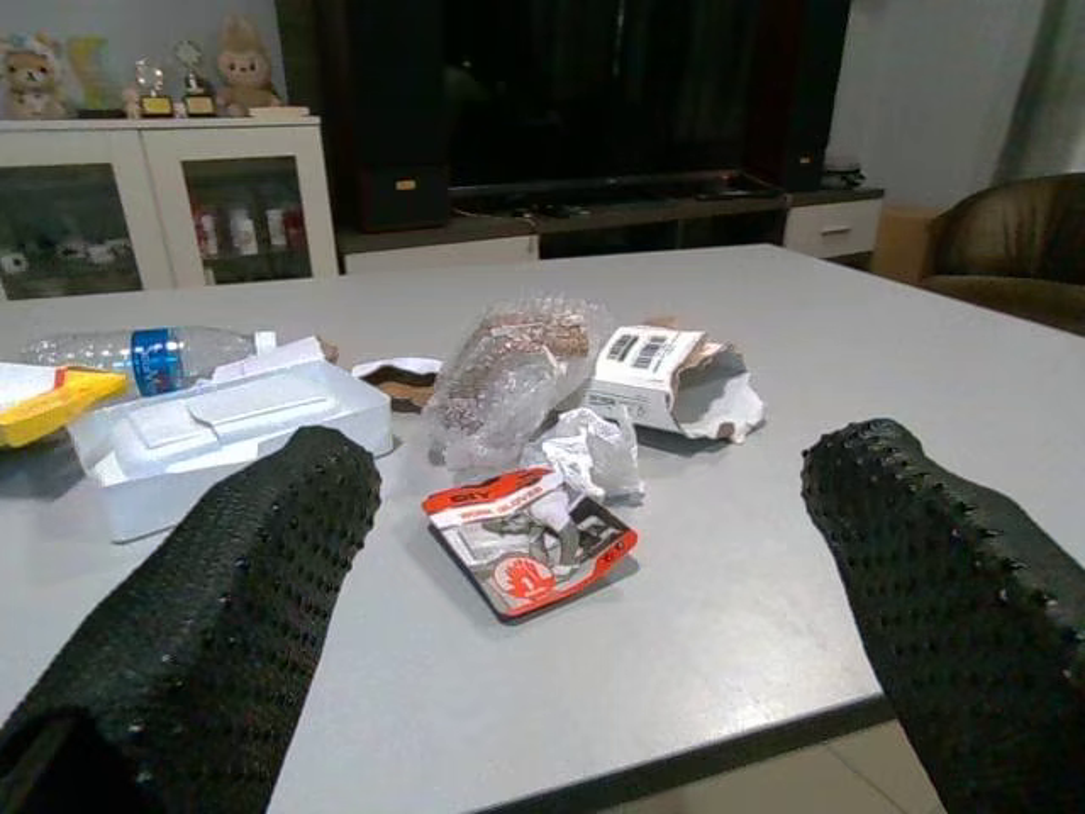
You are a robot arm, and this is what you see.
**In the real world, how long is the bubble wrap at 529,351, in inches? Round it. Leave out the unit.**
5

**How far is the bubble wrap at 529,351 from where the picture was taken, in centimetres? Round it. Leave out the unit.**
37

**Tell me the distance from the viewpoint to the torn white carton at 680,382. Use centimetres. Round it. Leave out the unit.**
40

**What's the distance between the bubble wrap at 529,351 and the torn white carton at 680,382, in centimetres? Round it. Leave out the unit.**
9

